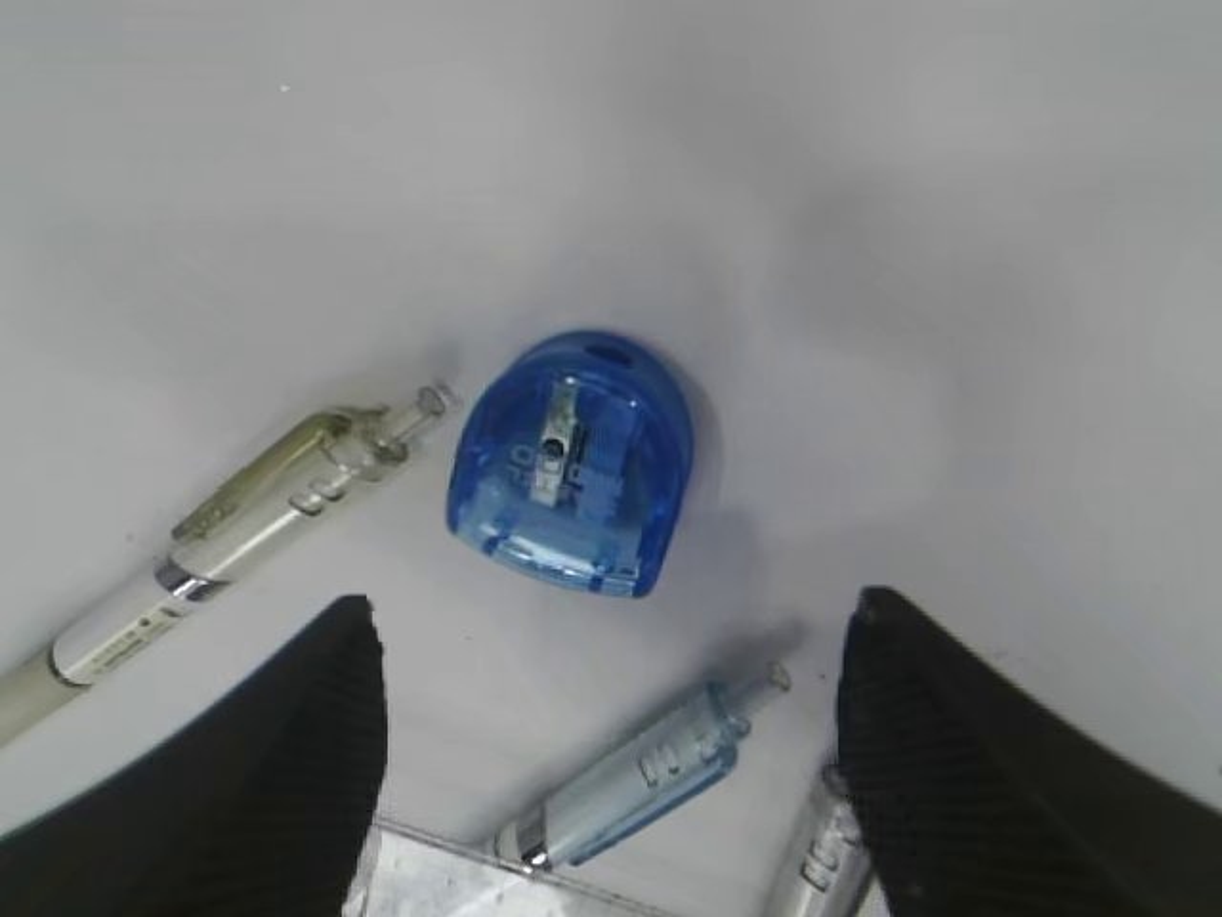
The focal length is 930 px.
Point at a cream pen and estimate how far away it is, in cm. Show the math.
Position in the image: (231, 554)
Edges: (187, 514), (235, 581)
Apparent size = sqrt((235 - 187)^2 + (581 - 514)^2) = 82 px
Real size ≈ 1.5 cm
Depth = focal length * real size / apparent size = 930 * 1.5 / 82 = 17.0 cm
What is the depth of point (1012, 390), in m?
0.146
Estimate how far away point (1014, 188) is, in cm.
13.8
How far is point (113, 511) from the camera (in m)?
0.182
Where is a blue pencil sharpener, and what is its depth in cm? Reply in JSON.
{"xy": [569, 467], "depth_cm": 14.8}
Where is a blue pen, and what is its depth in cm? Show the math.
Position in the image: (638, 772)
Edges: (620, 739), (672, 808)
Apparent size = sqrt((672 - 620)^2 + (808 - 739)^2) = 86 px
Real size ≈ 1.6 cm
Depth = focal length * real size / apparent size = 930 * 1.6 / 86 = 17.3 cm
